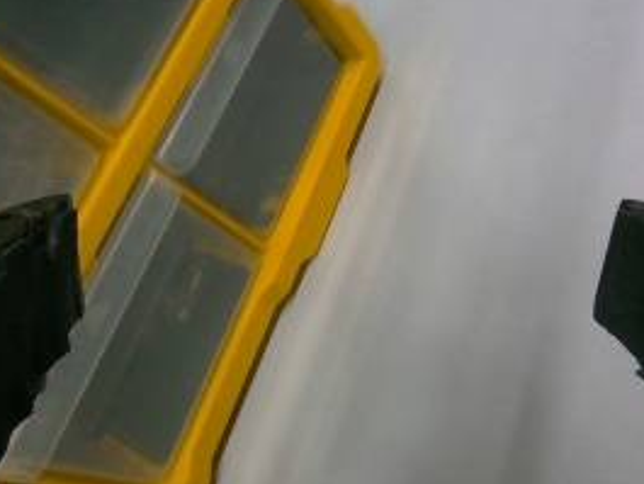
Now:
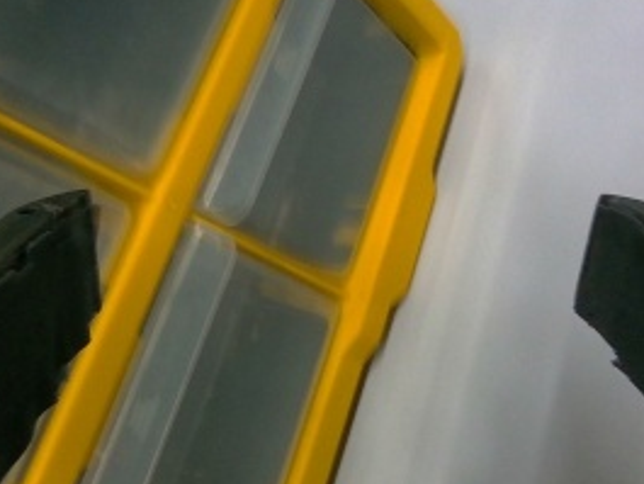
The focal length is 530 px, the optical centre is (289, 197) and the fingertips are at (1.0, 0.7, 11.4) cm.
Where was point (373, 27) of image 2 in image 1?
[307, 33]
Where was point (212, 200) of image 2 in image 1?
[164, 154]
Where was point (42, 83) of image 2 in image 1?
[39, 45]
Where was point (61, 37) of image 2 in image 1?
[57, 9]
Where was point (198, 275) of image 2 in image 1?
[148, 213]
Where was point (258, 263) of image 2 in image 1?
[197, 212]
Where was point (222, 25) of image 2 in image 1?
[183, 15]
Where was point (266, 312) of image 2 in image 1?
[199, 253]
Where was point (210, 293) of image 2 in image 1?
[156, 229]
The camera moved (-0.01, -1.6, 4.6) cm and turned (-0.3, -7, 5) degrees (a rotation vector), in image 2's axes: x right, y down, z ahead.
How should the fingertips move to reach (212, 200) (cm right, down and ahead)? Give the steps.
Same point in image 1: (164, 154)
Lens distortion: small
With the camera's turn undone = (164, 154) rotated by (0.3, 7, -5) degrees = (227, 160)
Disparity in y = 160 - 200 = -40 px
Pixels from centre = 160 - 197 = -37 px
Depth = (focal length · move down - pixels from centre · move ahead) / disparity = (530 · (-1.6) - (-37) · 4.6) / (-40) = (-848 - (-170.2)) / (-40) = -677.8 / (-40) = 16.9 cm
Right of the camera = (x - centre x) · depth / focal length = (212 - 289) · 16.9 / 530 = -2.5 cm
Down from the camera = (y - centre y) · depth / focal length = (200 - 197) · 16.9 / 530 = 0.1 cm
Offset = (right, down, depth) - fingertips = (-2.5, 0.1, 16.9) - (1.0, 0.7, 11.4) = (-3.5, -0.6, 5.5) cm
Between the fingers? no
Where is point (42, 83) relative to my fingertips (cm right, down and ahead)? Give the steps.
Same point in image 1: (39, 45)
Lens distortion: small
With the camera's turn undone = (39, 45) rotated by (0.3, 7, -5) degrees = (102, 68)
Disparity in x = 102 - 42 = 60 px
Pixels from centre = 102 - 289 = -187 px
Depth = (focal length · move right - pixels from centre · move ahead) / disparity = (530 · (-0.01) - (-187) · 4.6) / 60 = (-5.3 - (-860.2)) / 60 = 854.9 / 60 = 14.2 cm
Right of the camera = (x - centre x) · depth / focal length = (42 - 289) · 14.2 / 530 = -6.6 cm
Down from the camera = (y - centre y) · depth / focal length = (83 - 197) · 14.2 / 530 = -3.1 cm
Offset = (right, down, depth) - fingertips = (-6.6, -3.1, 14.2) - (1.0, 0.7, 11.4) = (-7.6, -3.8, 2.8) cm
Between the fingers? no
